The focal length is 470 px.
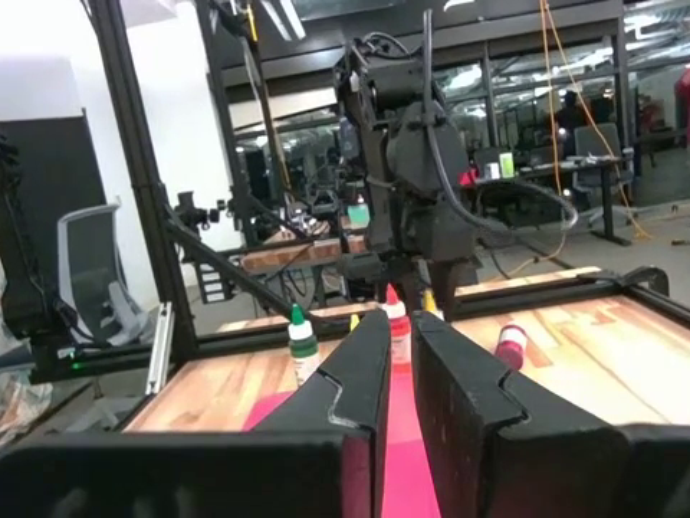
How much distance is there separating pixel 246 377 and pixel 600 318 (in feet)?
1.708

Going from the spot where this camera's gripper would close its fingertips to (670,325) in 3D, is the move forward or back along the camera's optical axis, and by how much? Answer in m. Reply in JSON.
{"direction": "forward", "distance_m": 0.483}

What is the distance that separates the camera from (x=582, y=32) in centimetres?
460.8

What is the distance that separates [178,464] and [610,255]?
4716 mm

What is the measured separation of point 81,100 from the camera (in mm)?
3364

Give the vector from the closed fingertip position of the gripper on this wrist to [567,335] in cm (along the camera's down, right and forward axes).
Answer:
(8.7, 28.7, 51.4)

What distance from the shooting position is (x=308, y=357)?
1.873 feet

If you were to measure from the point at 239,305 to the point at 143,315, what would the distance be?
2.514ft

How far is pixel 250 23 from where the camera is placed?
263.1cm

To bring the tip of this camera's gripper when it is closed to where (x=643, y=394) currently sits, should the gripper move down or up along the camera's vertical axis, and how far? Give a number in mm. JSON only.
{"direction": "down", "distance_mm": 119}

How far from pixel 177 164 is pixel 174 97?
1.704 feet

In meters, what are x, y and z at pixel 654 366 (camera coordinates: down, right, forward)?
(0.119, 0.346, 0.506)

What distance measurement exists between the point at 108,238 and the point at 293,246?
41.04 inches

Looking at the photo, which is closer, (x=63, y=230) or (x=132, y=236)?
(x=63, y=230)

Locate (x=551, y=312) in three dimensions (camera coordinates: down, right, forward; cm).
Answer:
(8.4, 32.1, 71.6)

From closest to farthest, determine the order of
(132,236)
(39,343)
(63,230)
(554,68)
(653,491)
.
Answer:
(653,491) → (39,343) → (63,230) → (132,236) → (554,68)

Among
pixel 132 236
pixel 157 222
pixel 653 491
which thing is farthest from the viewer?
pixel 132 236

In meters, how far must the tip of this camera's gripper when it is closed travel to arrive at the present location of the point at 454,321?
0.676

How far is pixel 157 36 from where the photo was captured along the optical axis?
3.573 metres

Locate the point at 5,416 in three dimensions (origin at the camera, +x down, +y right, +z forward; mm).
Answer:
(891, -1922, 2695)

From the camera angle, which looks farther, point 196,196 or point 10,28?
point 10,28

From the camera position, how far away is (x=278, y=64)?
4.858 meters

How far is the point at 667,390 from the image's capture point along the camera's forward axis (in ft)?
1.495

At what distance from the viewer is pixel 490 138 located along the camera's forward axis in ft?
15.651

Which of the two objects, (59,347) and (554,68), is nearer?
(59,347)

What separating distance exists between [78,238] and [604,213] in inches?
176.12

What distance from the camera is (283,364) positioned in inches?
28.01
